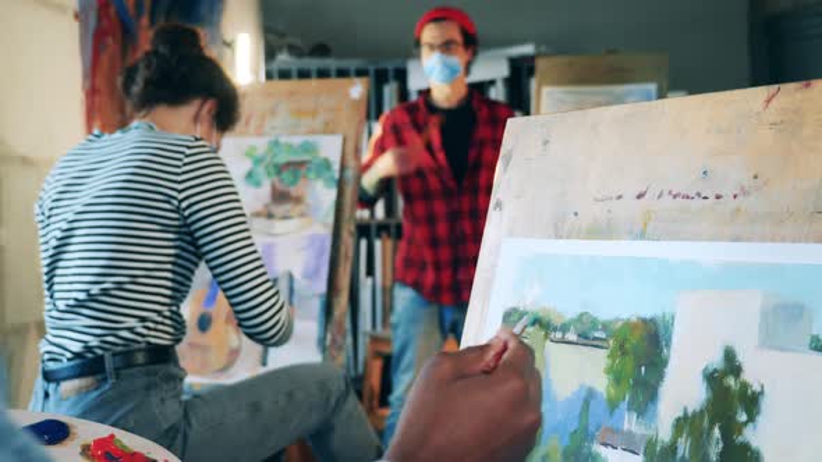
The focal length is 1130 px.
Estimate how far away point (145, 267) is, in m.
2.589
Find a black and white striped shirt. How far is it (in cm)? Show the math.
Position in the image: (144, 245)
Edge pixels: (38, 223), (264, 267)
Span in the image = sqrt((264 - 38)**2 + (267 - 223)**2) = 230 px
Actual span ~ 53.2 cm
Depth = focal length * actual span / span in the image = 1130 * 53.2 / 230 = 261.4 cm
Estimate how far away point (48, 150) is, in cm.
318.3
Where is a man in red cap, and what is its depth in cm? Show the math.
Position in the image: (435, 195)
Edge pixels: (385, 441), (452, 11)
Span in the image = sqrt((452 - 385)**2 + (441 - 11)**2) = 435 px
Actual span ~ 141.1 cm
Depth = focal length * actual span / span in the image = 1130 * 141.1 / 435 = 366.5 cm
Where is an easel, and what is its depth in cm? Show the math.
Position in the image: (318, 120)
Edge pixels: (304, 81), (343, 365)
Span in the image = sqrt((343 - 304)**2 + (365 - 81)**2) = 287 px
Actual span ~ 93.7 cm
Depth = focal length * actual span / span in the image = 1130 * 93.7 / 287 = 368.9 cm
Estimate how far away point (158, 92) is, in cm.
281.8
